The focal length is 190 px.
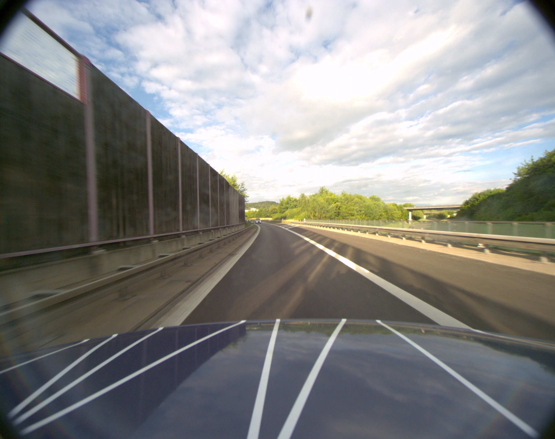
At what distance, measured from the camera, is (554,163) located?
30052 mm

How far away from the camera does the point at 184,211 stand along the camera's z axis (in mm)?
8627

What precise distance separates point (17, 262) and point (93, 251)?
116 cm

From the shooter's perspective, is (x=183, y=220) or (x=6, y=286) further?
(x=183, y=220)

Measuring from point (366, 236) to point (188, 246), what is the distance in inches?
439

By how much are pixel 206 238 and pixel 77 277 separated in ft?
23.6

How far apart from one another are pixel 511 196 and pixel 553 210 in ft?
54.3

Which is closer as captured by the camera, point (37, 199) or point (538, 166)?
point (37, 199)

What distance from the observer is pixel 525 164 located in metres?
37.4

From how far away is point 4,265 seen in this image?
2.84 metres

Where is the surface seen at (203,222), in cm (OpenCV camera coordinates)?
(-420, 5, 1083)

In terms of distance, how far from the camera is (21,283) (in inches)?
116

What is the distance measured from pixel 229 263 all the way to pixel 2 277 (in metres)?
5.26

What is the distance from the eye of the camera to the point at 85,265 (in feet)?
12.9

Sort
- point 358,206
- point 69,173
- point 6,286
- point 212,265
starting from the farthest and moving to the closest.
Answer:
point 358,206
point 212,265
point 69,173
point 6,286

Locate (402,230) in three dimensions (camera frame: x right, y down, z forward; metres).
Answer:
(6.26, 0.47, 9.87)

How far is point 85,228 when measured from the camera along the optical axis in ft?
13.5

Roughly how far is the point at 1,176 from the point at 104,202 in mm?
1718

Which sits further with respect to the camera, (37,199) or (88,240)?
(88,240)

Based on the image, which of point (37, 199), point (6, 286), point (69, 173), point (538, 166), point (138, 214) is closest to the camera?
point (6, 286)

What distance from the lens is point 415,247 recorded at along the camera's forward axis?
27.8 feet

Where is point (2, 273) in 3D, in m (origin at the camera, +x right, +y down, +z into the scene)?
(-4.06, 0.76, 2.87)

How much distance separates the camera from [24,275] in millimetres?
3130
